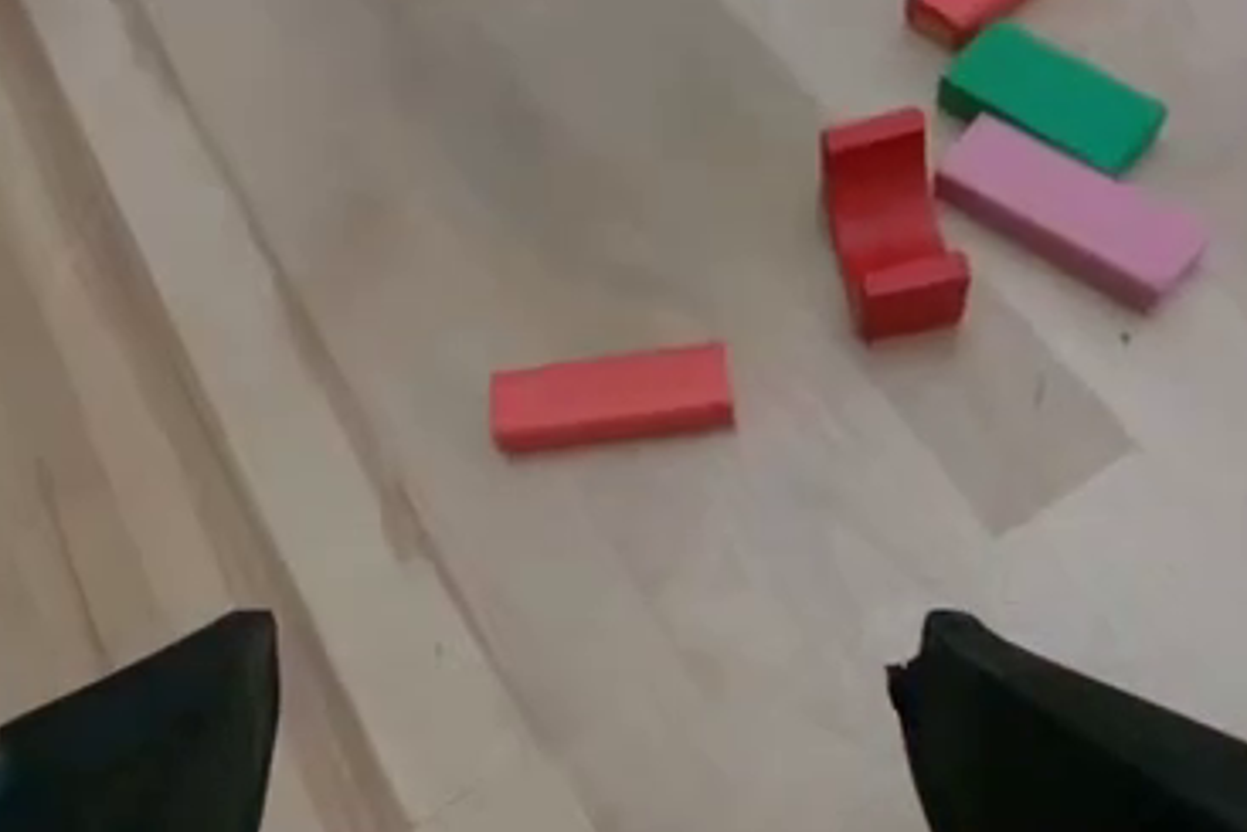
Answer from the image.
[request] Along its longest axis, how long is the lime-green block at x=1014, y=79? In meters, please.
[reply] 0.061 meters
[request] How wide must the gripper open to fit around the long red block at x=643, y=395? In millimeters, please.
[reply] 27 millimeters
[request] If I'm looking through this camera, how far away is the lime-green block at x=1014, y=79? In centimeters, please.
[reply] 34.0 centimeters
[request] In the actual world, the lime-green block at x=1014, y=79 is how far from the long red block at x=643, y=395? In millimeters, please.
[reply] 152 millimeters
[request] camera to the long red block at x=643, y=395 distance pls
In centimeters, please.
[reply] 34.1 centimeters
